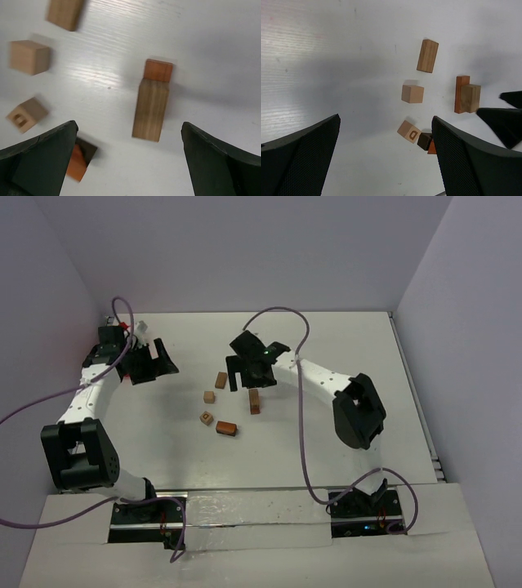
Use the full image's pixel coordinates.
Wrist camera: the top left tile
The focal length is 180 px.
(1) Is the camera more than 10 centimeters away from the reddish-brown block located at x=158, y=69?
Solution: yep
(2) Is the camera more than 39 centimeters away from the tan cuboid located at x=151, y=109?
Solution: nope
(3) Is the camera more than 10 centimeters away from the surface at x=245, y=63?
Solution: yep
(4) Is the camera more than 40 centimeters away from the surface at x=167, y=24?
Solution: nope
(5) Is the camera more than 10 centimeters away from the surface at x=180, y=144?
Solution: yep
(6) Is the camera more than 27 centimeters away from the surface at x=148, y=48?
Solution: nope
